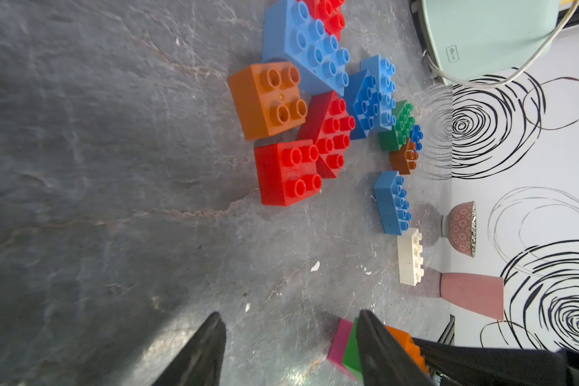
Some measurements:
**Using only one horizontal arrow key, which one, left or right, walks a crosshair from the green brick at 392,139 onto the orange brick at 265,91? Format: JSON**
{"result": "left"}

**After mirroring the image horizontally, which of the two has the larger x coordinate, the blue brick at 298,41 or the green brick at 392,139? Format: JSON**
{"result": "the blue brick"}

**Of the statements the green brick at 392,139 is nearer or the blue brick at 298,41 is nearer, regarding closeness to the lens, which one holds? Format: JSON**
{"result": "the blue brick is nearer"}

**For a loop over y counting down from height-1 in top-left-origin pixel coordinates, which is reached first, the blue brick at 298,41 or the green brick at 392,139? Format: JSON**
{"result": "the green brick"}

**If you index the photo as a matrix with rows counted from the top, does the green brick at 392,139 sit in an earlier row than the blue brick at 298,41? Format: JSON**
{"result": "no"}

